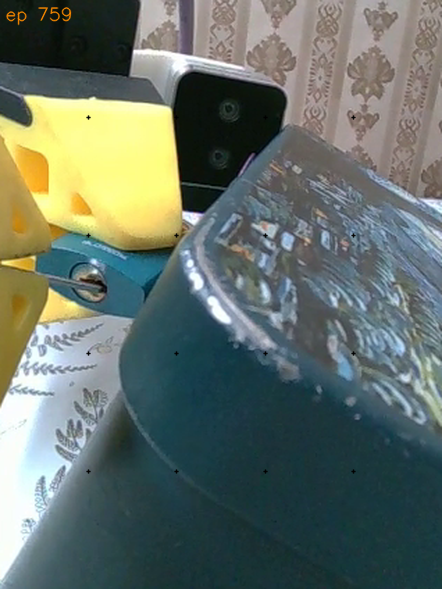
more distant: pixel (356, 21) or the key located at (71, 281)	pixel (356, 21)
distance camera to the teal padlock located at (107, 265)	10.4 cm
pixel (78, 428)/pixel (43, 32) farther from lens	pixel (78, 428)
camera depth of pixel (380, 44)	72.2 cm
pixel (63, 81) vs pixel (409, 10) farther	pixel (409, 10)
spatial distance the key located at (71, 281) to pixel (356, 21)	73.6 cm
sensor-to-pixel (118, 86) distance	13.3 cm
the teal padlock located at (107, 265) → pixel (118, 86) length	5.5 cm
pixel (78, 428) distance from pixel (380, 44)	70.1 cm
